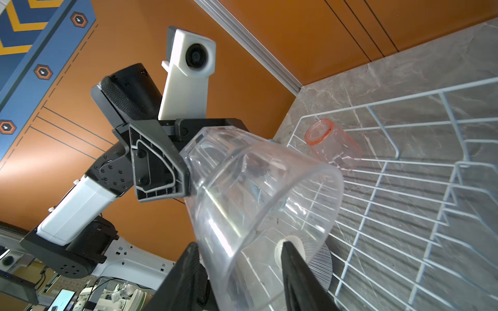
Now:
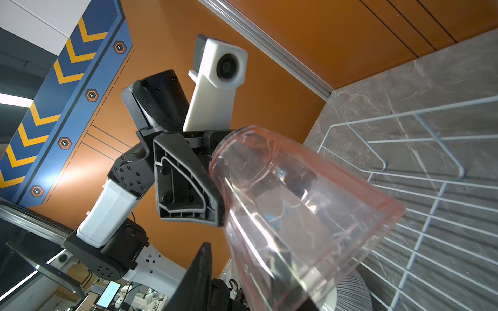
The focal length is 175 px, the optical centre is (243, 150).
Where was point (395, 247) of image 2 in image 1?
[351, 216]
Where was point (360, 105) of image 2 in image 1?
[325, 99]
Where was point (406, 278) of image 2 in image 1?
[357, 238]
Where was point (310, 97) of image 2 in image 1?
[282, 91]
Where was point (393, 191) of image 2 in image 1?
[350, 171]
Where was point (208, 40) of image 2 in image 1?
moved
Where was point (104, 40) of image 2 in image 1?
[58, 8]
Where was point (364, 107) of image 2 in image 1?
[328, 101]
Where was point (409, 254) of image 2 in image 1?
[360, 220]
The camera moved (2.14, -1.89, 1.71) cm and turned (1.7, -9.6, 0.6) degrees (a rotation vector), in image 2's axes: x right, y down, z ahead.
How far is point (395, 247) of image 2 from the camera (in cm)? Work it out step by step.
In image 1: (351, 216)
Lens distortion: small, but non-square pixels can throw off triangulation
Depth by eye ≈ 27.1 cm
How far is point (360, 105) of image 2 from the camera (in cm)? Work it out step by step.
In image 1: (325, 99)
Lens distortion: small
Without the rotation = (325, 99) rotated by (-1.7, 9.6, -0.6) degrees = (363, 99)
Disparity in y = 99 - 105 = -6 px, too small to triangulate
Depth by eye ≈ 52.2 cm
